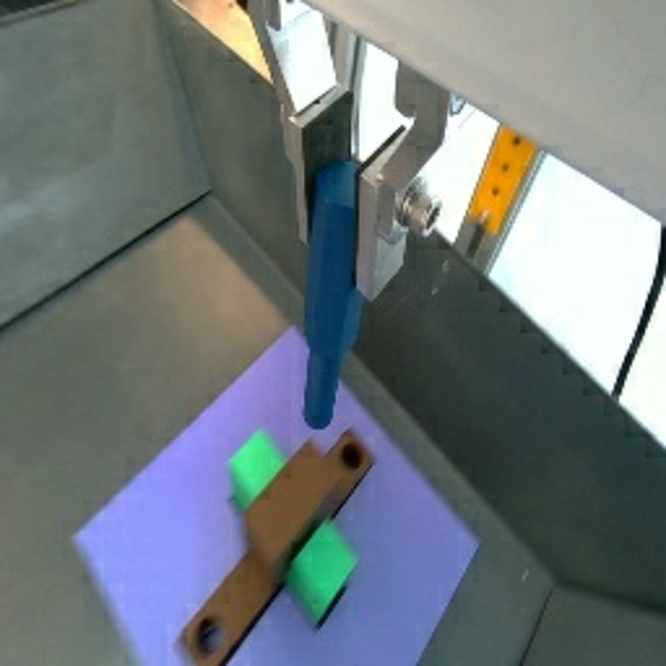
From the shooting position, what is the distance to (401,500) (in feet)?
1.145

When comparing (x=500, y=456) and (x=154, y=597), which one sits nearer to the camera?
(x=154, y=597)

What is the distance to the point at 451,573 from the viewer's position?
0.326 m

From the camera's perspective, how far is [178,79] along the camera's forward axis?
20.68 inches

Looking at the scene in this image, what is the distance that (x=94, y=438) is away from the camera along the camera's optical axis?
1.291 feet

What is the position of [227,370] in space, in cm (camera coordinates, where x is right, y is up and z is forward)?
(-10.8, -3.2, 44.5)

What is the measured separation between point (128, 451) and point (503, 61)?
41.3cm

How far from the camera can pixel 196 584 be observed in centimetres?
30.1

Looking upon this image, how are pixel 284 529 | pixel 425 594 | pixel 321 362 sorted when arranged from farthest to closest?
pixel 425 594, pixel 284 529, pixel 321 362

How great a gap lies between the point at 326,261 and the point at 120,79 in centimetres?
47.5

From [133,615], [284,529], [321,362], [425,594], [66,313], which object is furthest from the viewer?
[66,313]

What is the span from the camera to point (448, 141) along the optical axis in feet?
0.346

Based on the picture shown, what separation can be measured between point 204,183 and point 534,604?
0.531 m

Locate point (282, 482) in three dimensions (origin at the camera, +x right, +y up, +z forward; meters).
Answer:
(-0.028, -0.073, 0.264)

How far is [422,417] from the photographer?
17.13 inches

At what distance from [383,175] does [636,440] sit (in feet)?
1.024

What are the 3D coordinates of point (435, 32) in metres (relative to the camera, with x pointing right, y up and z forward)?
(0.019, 0.039, 0.069)

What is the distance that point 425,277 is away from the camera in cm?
39.1

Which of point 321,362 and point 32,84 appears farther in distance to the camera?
point 32,84

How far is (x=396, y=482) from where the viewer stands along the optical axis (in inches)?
14.00

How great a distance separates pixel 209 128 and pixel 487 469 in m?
0.449

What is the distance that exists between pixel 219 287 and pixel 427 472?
288 mm
